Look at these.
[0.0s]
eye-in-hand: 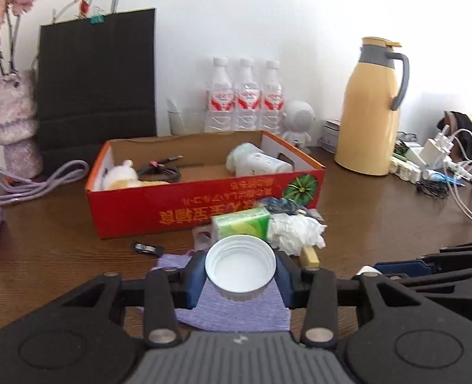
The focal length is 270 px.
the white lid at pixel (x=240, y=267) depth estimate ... 14 cm.
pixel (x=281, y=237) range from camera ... 31 cm.
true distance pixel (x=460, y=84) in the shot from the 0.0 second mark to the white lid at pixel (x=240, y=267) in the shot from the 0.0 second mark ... 130 cm.
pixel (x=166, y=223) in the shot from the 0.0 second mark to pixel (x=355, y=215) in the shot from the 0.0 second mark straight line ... 29 cm.
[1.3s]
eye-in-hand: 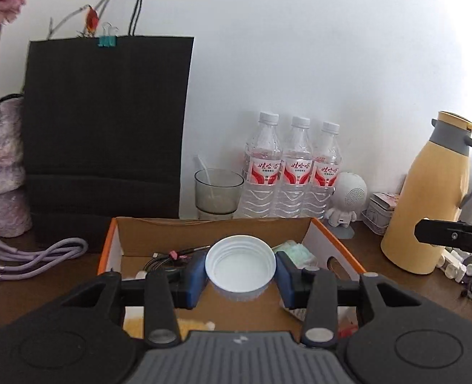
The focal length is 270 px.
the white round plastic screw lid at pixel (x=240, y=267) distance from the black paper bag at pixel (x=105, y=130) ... 28 cm.
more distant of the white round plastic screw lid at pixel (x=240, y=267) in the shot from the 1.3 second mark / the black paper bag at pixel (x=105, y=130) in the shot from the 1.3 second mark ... The black paper bag.
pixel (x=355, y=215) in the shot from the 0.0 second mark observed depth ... 40 cm.
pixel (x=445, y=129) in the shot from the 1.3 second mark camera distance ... 37 cm.
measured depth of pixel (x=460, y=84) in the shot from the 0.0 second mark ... 81 cm.
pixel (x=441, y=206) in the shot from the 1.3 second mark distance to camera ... 38 cm.
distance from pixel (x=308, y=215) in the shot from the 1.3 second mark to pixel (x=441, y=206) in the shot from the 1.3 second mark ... 27 cm.
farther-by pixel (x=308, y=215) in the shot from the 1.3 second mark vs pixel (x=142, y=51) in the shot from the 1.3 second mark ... 22 cm.
